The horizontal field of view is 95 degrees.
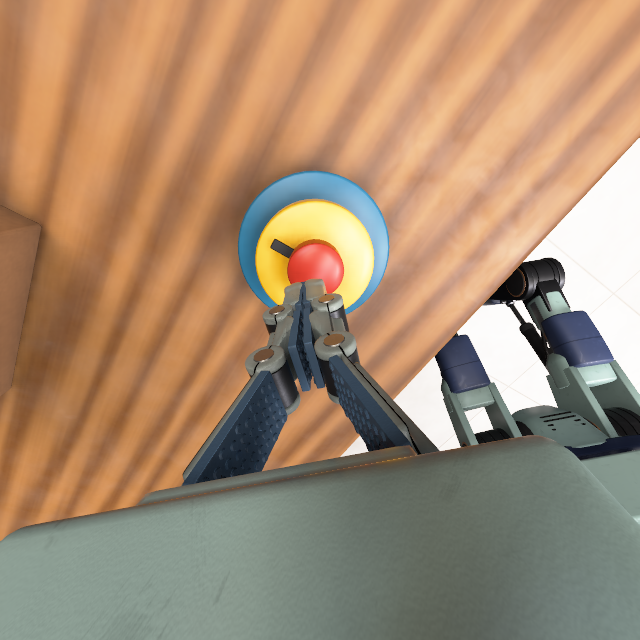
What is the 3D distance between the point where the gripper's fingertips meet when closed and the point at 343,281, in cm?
7.2

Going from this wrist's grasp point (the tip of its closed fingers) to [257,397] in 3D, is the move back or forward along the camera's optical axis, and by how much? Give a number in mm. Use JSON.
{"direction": "back", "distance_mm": 73}

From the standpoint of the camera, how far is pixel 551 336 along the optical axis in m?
0.667

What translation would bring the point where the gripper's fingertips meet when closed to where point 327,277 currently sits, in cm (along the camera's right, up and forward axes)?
(1.2, 2.6, 4.2)

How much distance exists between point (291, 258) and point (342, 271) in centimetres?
3.8

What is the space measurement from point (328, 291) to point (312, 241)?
38 mm

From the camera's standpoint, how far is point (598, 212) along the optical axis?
3.653 feet

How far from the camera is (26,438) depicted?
1.265 feet

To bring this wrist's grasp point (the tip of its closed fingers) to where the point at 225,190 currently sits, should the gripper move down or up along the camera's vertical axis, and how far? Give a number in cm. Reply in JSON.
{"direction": "up", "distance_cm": 10.9}

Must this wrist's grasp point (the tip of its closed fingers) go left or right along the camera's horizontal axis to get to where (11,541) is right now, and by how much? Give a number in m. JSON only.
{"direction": "left", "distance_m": 0.043}

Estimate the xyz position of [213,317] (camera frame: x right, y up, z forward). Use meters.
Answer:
(-0.115, 0.003, 0.315)

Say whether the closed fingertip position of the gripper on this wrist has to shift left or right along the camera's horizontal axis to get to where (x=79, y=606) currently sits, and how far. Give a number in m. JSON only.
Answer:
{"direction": "left", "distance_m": 0.023}

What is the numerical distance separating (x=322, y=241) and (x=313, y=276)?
27 millimetres

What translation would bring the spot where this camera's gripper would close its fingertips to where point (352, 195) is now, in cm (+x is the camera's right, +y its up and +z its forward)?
(3.3, 9.3, 6.0)

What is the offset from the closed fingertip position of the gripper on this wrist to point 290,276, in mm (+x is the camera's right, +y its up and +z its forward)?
(-15, 26, 43)

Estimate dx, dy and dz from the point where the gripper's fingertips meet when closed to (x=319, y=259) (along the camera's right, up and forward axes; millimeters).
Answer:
(7, 37, 35)

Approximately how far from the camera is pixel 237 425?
0.282 feet

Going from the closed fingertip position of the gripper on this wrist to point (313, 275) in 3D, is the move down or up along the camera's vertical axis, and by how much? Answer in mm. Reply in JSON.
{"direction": "up", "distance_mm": 27}

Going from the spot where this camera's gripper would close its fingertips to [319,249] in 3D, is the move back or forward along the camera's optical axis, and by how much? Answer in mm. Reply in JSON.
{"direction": "forward", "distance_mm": 34}

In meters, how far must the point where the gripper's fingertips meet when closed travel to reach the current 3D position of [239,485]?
0.123
